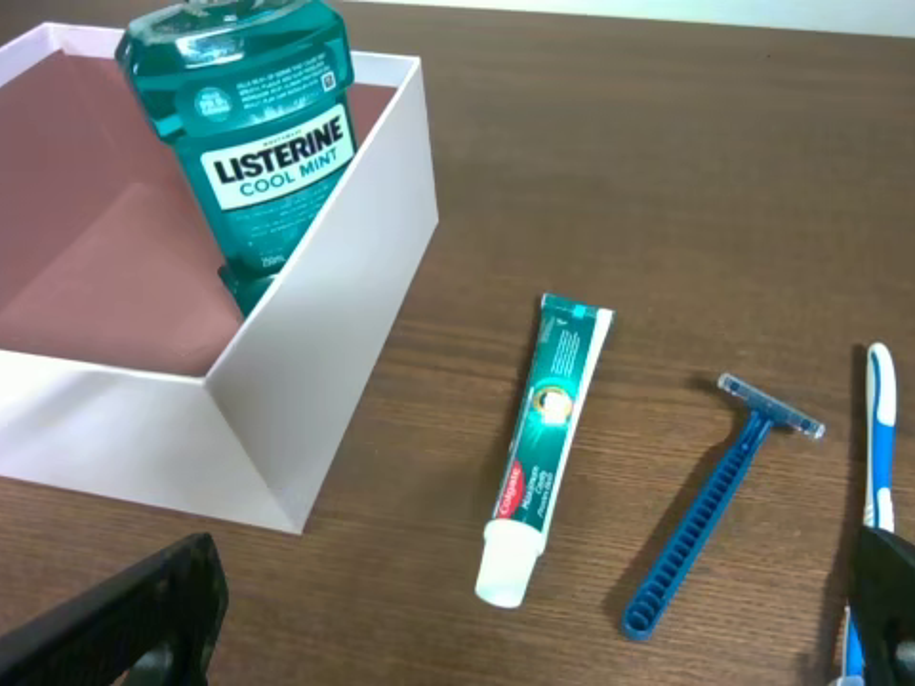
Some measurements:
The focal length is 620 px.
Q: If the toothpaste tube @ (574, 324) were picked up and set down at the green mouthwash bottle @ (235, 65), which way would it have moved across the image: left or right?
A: Left
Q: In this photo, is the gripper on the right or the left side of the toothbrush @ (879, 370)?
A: Left
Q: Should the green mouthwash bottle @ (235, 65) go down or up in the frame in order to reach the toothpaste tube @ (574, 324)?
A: Down
